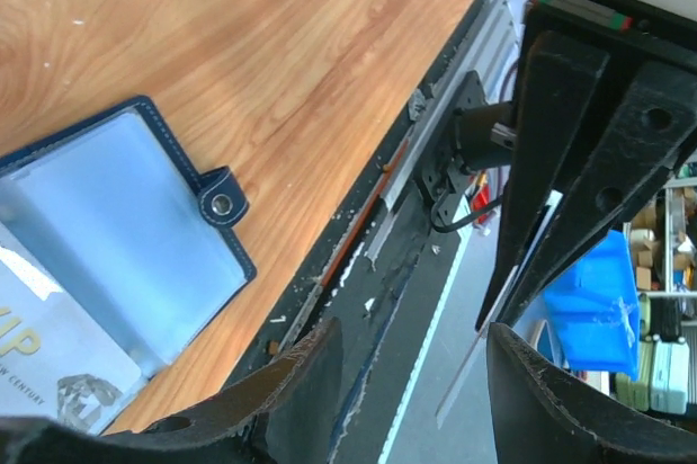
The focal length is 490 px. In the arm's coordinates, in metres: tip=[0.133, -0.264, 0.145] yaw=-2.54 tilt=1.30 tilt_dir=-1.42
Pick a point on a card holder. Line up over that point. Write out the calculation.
Card holder: at (89, 220)
Spot straight below the gripper: (170, 330)
Error right in the picture ≈ -0.039 m
Error up in the picture ≈ 0.042 m
Picture right, in the arm's axes = (cos(yaw), sin(yaw)) = (cos(-2.54), sin(-2.54)) = (-0.824, -0.566)
Picture up, in the arm's axes = (-sin(yaw), cos(yaw)) = (0.566, -0.824)
Move = error right * picture right + error up * picture up = -0.039 * (-0.824, -0.566) + 0.042 * (0.566, -0.824) = (0.056, -0.013) m
Goal = tip + move = (0.133, -0.264) + (0.056, -0.013) = (0.189, -0.277) m
Distance to move = sqrt(0.056^2 + (-0.013)^2) = 0.057 m
Lined up before the move (within 0.02 m)? 0.057 >= 0.02, so no
